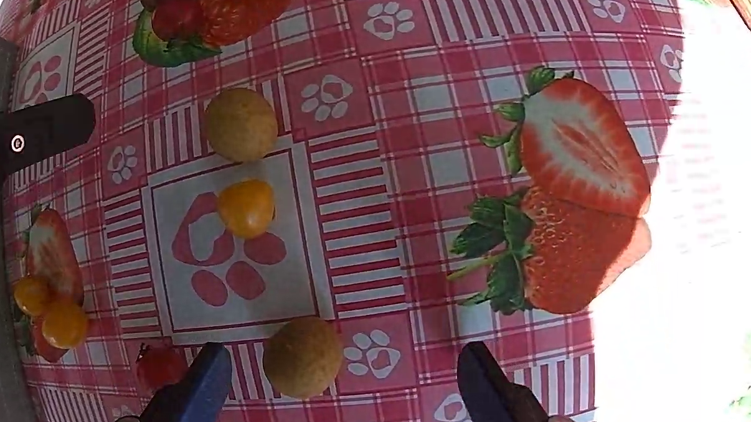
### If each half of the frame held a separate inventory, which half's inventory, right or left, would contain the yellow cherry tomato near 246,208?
left

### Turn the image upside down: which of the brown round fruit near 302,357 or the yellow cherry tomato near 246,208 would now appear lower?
the yellow cherry tomato

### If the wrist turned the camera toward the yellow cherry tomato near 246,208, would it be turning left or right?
left

